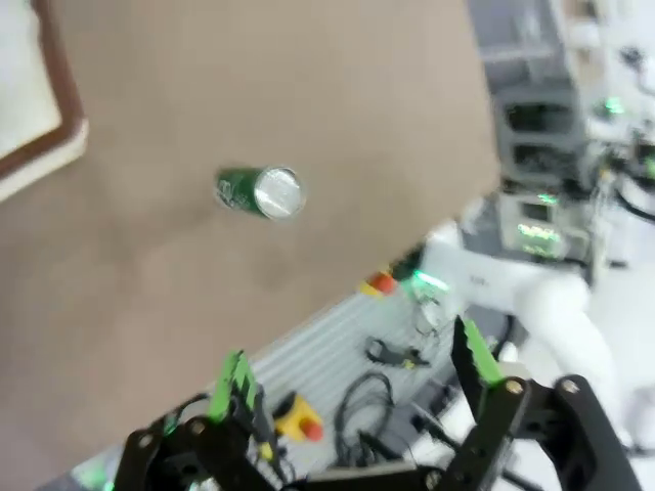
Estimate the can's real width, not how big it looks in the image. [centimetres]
4.7 centimetres.
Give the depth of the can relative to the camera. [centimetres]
33.9 centimetres.
